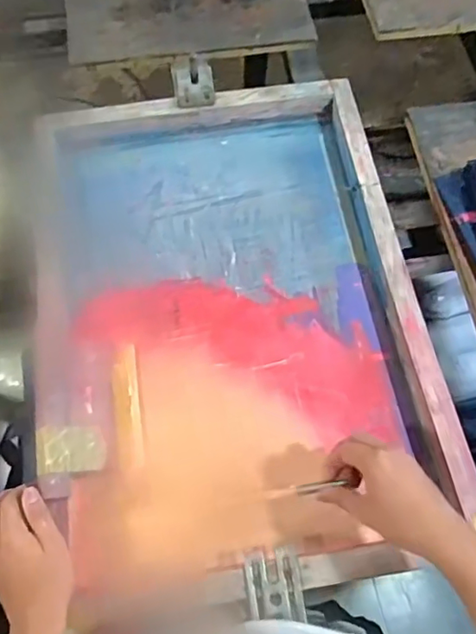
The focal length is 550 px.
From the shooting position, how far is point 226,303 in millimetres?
702

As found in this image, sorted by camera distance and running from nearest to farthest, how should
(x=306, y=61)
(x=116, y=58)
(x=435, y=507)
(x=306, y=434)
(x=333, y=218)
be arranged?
1. (x=435, y=507)
2. (x=306, y=434)
3. (x=333, y=218)
4. (x=116, y=58)
5. (x=306, y=61)

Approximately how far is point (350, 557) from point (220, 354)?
0.890ft

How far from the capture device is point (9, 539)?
1.620 ft

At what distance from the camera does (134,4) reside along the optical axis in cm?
97.9

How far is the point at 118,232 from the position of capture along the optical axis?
28.20 inches

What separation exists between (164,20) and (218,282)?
53.7 centimetres

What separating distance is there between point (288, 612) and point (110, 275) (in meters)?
0.433

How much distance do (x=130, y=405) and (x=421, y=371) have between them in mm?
333

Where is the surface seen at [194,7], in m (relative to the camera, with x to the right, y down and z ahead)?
(-0.076, -0.534, 0.985)

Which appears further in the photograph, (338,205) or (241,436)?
(338,205)

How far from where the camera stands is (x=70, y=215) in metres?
0.709

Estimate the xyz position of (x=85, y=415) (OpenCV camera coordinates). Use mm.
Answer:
(-166, 109, 585)

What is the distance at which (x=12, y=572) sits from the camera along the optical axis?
1.561ft

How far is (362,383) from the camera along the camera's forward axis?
64.5 centimetres

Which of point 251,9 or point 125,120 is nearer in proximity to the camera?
point 125,120

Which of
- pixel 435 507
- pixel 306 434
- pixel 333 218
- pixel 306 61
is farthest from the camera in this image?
pixel 306 61

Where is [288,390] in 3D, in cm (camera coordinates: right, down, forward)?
(6.0, 8.9, 64.5)

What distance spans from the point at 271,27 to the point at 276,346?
1.876 feet

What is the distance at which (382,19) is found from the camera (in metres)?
0.943

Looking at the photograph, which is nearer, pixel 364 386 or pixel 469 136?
pixel 364 386

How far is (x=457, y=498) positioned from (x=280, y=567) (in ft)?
0.657

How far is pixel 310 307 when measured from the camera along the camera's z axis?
0.695 metres
